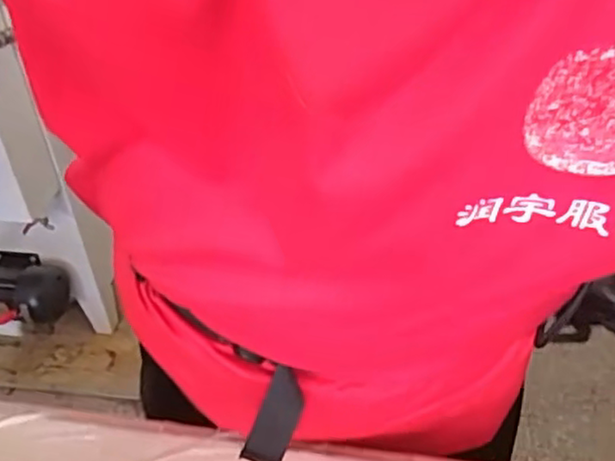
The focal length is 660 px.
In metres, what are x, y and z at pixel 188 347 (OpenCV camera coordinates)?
(-0.074, 0.073, 0.412)

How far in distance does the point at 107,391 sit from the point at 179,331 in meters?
1.333

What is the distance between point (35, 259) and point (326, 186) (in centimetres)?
154.0

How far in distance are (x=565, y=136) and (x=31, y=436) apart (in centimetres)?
43.1

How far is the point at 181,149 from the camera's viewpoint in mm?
276

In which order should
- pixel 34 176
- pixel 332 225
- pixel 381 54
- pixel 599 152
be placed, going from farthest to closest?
pixel 34 176 > pixel 332 225 > pixel 599 152 > pixel 381 54

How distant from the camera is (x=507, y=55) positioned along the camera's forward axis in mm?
192

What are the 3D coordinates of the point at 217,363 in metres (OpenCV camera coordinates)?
(-0.055, 0.081, 0.405)

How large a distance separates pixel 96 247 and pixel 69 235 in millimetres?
144

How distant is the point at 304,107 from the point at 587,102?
3.48 inches

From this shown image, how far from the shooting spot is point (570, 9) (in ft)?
0.612

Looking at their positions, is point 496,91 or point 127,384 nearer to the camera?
point 496,91

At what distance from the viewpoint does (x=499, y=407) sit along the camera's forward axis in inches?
20.70

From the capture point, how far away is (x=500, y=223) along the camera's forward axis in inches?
9.53

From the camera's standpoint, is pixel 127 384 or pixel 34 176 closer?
pixel 34 176

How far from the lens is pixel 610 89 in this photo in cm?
20.3

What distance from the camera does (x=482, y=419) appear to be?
51.8 centimetres

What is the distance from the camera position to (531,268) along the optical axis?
10.34 inches

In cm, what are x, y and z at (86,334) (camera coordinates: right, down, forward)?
(-62.0, 29.1, 184.9)

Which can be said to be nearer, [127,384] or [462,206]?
[462,206]

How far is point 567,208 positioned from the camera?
23.8 centimetres

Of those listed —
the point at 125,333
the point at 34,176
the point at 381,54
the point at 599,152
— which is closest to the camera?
the point at 381,54

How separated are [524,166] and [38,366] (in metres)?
1.725
